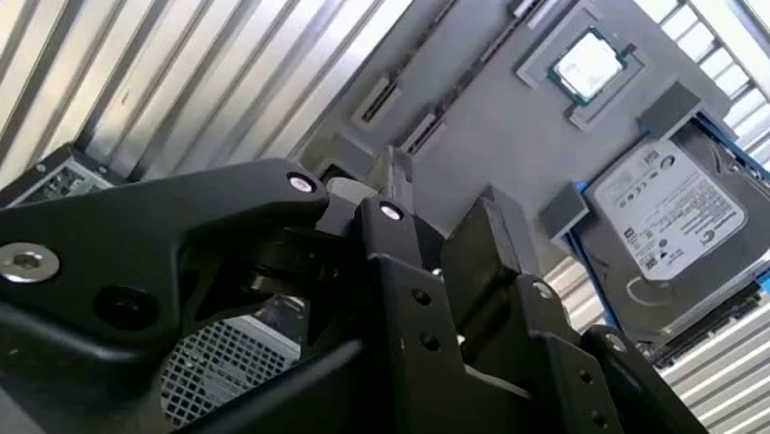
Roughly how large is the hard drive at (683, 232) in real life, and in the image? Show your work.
Physical size ≈ 10.2 cm
Edge pixels: (606, 302), (752, 171)
Size in the image = √((752 − 606)² + (302 − 171)²) = 196 px
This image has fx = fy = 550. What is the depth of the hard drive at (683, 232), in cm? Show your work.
Depth = focal length × physical size / size in the image = 550 × 10.2 / 196 = 28.6 cm
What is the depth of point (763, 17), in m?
0.335
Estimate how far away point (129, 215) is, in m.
0.076
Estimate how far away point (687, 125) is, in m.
0.333
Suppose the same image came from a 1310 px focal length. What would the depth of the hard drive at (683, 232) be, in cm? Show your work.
Depth = focal length × physical size / size in the image = 1310 × 10.2 / 196 = 68.2 cm
